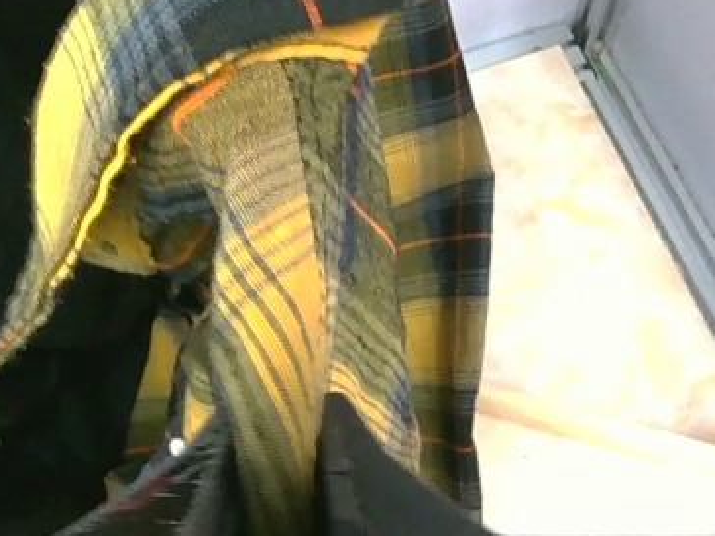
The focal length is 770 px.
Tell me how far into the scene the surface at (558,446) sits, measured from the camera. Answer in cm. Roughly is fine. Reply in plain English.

Measured from the camera, the surface at (558,446) is 58 cm away.

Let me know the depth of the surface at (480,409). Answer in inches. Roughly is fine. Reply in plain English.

Seen from the camera, the surface at (480,409) lies at a depth of 23 in.

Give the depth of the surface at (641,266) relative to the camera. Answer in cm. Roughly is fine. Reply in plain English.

Relative to the camera, the surface at (641,266) sits at a depth of 64 cm.

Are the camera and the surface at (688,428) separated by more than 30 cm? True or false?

True

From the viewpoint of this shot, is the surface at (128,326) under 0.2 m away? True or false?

False

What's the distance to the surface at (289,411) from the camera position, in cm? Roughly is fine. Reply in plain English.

From where the picture was taken, the surface at (289,411) is about 11 cm away.

